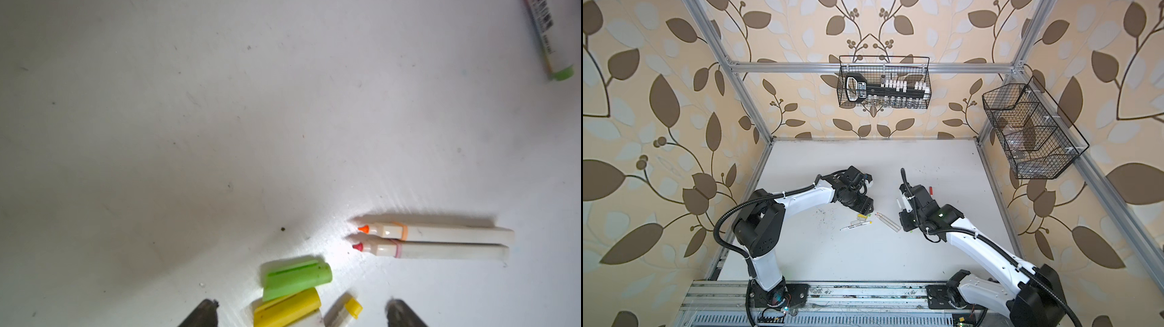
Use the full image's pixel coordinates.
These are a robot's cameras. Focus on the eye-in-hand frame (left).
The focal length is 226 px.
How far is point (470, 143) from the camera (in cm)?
15.7
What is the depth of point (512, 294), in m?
0.184
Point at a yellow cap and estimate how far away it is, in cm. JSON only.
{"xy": [285, 313], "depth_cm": 13.1}
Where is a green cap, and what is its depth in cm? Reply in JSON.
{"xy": [297, 276], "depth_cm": 13.1}
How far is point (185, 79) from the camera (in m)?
0.114
